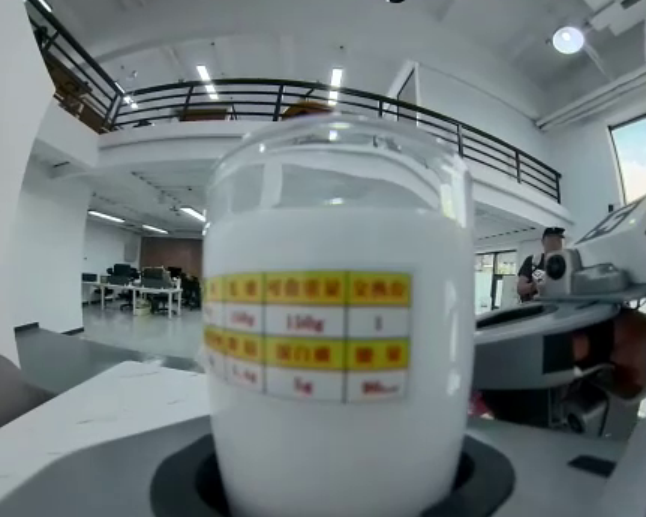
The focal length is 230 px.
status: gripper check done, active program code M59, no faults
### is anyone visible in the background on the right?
Yes, there's a person in dark clothes and a dark cap over on the right.

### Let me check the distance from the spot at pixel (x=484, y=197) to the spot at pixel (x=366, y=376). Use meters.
about 3.61 m

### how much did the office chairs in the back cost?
Can't tell that from the photo.

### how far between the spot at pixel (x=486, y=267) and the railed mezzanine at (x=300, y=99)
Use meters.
about 5.81 m

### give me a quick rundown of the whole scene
A clear container filled with something white sits in a dark round holder right in front of the camera, with a yellow and white printed table on its side. Behind it is a bright white interior with desks and chairs on the left and an upper level with black railings. On the right there's some white and grey equipment and a person standing behind it.

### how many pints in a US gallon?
There are 8 US pints in a US gallon.

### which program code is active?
M59

